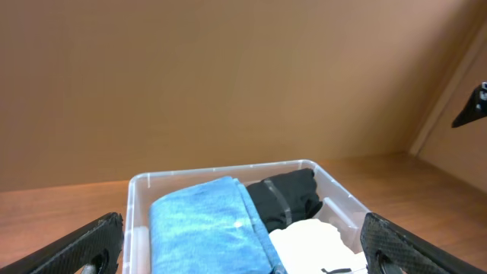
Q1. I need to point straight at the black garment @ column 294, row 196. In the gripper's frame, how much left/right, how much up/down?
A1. right 9.5 centimeters; down 23.4 centimeters

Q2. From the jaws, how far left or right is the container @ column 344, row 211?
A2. right 18.7 centimeters

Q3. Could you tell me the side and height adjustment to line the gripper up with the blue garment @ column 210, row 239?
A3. left 4.8 centimeters; down 21.3 centimeters

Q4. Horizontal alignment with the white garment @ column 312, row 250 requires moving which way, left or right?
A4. right

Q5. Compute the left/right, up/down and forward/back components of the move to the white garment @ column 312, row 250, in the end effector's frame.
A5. right 10.7 centimeters; down 25.7 centimeters; forward 19.9 centimeters

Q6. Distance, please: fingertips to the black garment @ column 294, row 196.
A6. ~39.3 centimeters

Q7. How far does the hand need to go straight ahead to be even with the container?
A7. ~28.3 centimeters

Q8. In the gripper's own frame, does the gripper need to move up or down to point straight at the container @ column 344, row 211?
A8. down

